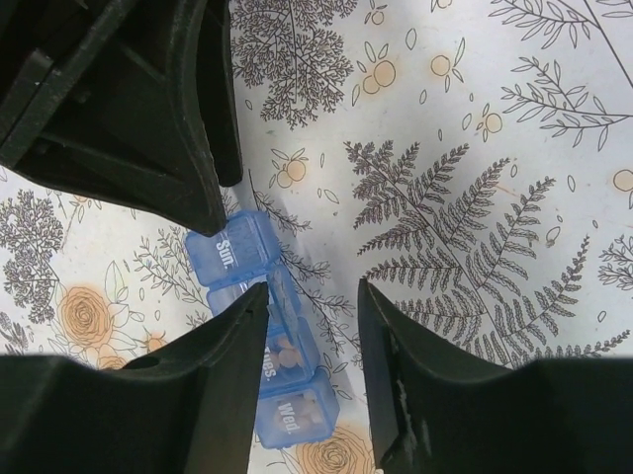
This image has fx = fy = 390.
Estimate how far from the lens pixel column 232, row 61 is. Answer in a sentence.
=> The range from the camera to pixel column 232, row 61 is 192 mm.
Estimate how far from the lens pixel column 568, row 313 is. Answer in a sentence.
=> The range from the camera to pixel column 568, row 313 is 166 mm.
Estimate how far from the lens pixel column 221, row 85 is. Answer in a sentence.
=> The range from the camera to pixel column 221, row 85 is 156 mm.
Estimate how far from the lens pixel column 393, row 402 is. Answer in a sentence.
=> The range from the camera to pixel column 393, row 402 is 78 mm.
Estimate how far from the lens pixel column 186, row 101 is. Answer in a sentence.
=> The range from the camera to pixel column 186, row 101 is 113 mm.
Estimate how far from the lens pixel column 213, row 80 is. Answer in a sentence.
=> The range from the camera to pixel column 213, row 80 is 155 mm.
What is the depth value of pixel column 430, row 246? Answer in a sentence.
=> From the lens, pixel column 430, row 246 is about 178 mm away.
